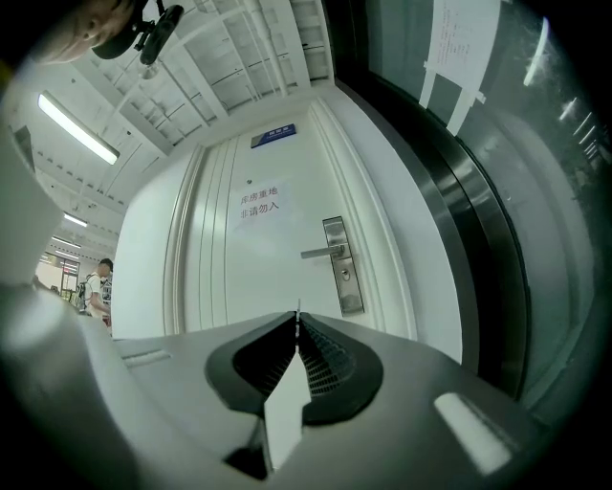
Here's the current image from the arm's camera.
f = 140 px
<question>Tell me the distance between the lock plate @ <343, 278> and the point at <185, 223>.</question>
<answer>84.9 centimeters</answer>
<question>Camera-to-point at <198, 267> range?</question>
<answer>59.1 centimeters</answer>
<question>is the point at <195, 211> nearer to camera compared to the lock plate @ <343, 278>
Write 1 for yes and 0 for no.</question>
<answer>0</answer>
